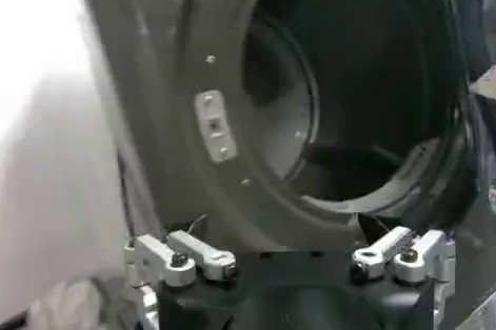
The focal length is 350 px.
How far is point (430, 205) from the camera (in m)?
0.578
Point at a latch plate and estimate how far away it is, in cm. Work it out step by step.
Location: (215, 125)
Edge pixels: (205, 91), (224, 160)
Span in pixels = sqrt((224 - 205)**2 + (160 - 91)**2) = 72 px
Actual span ~ 8.5 cm
Depth = focal length * actual span / span in pixels = 350 * 8.5 / 72 = 41.3 cm
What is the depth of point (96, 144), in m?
1.059
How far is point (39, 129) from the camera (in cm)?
103.1
